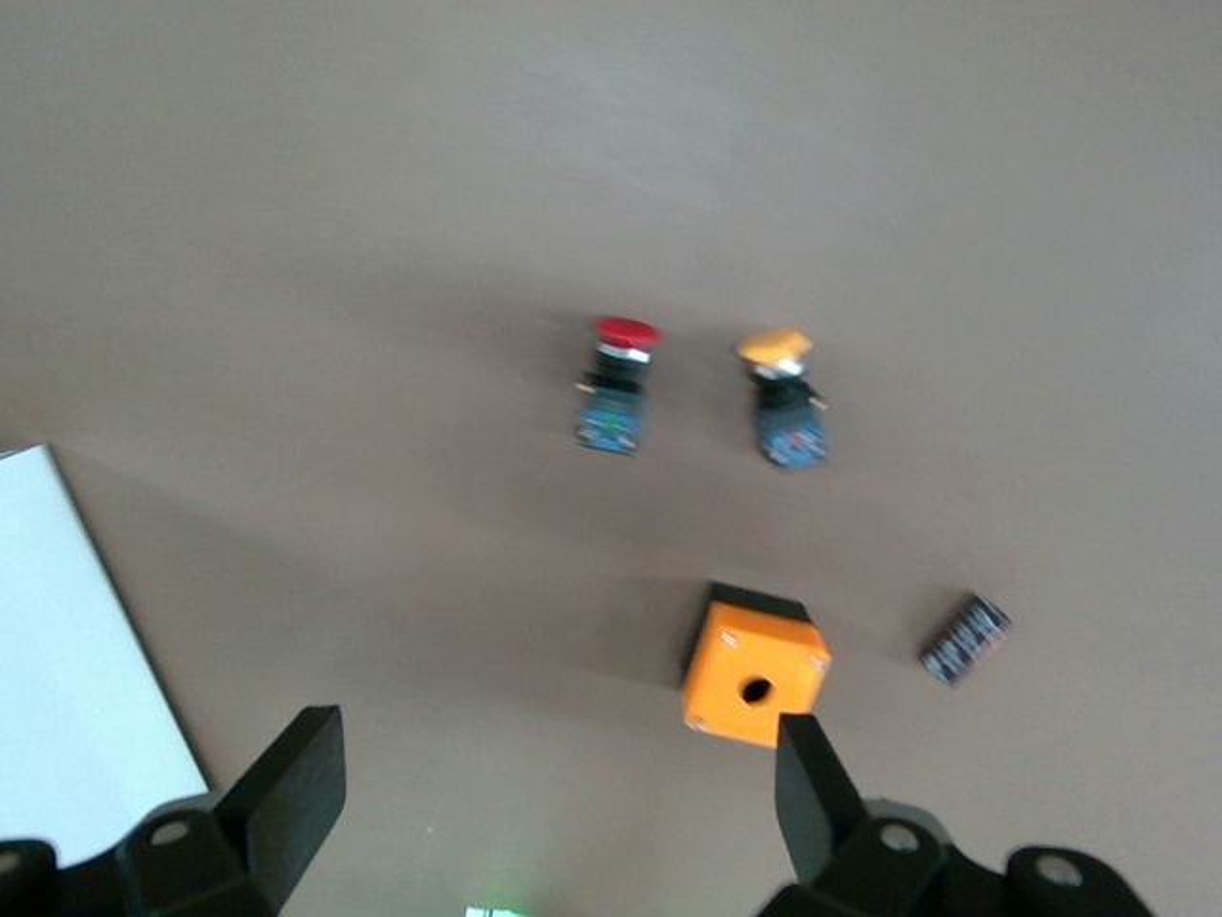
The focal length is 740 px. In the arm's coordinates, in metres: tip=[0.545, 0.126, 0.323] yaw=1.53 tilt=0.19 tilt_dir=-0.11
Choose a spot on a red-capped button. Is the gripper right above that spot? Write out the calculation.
Red-capped button: at (621, 333)
Going straight down, the gripper lands at: (598, 414)
Gap right in the picture ≈ 0.014 m
Gap up in the picture ≈ 0.049 m
Picture right, in the arm's axes = (cos(yaw), sin(yaw)) = (cos(1.53), sin(1.53)) = (0.041, 0.999)
Picture up, in the arm's axes = (-sin(yaw), cos(yaw)) = (-0.999, 0.041)
Move = gap right · picture right + gap up · picture up = 0.014 · (0.041, 0.999) + 0.049 · (-0.999, 0.041) = (-0.048, 0.016) m
Goal = tip + move = (0.545, 0.126) + (-0.048, 0.016) = (0.497, 0.142) m
Distance to move = √((-0.048)² + 0.016²) = 0.051 m
Lined up (within 0.02 m)? 0.051 ≥ 0.02, so no
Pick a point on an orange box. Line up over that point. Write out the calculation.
Orange box: at (760, 660)
Going straight down, the gripper lands at: (598, 414)
Gap right in the picture ≈ 0.100 m
Gap up in the picture ≈ -0.154 m
Picture right, in the arm's axes = (cos(yaw), sin(yaw)) = (cos(1.53), sin(1.53)) = (0.041, 0.999)
Picture up, in the arm's axes = (-sin(yaw), cos(yaw)) = (-0.999, 0.041)
Move = gap right · picture right + gap up · picture up = 0.100 · (0.041, 0.999) + (-0.154) · (-0.999, 0.041) = (0.158, 0.094) m
Goal = tip + move = (0.545, 0.126) + (0.158, 0.094) = (0.703, 0.220) m
Distance to move = √(0.158² + 0.094²) = 0.184 m
Lined up before moving (within 0.02 m)? 0.184 ≥ 0.02, so no
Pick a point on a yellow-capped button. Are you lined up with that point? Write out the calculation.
Yellow-capped button: at (778, 344)
Going straight down, the gripper lands at: (598, 414)
Gap right in the picture ≈ 0.107 m
Gap up in the picture ≈ 0.040 m
Picture right, in the arm's axes = (cos(yaw), sin(yaw)) = (cos(1.53), sin(1.53)) = (0.041, 0.999)
Picture up, in the arm's axes = (-sin(yaw), cos(yaw)) = (-0.999, 0.041)
Move = gap right · picture right + gap up · picture up = 0.107 · (0.041, 0.999) + 0.040 · (-0.999, 0.041) = (-0.036, 0.109) m
Goal = tip + move = (0.545, 0.126) + (-0.036, 0.109) = (0.509, 0.235) m
Distance to move = √((-0.036)² + 0.109²) = 0.115 m
Lined up (within 0.02 m)? 0.115 ≥ 0.02, so no
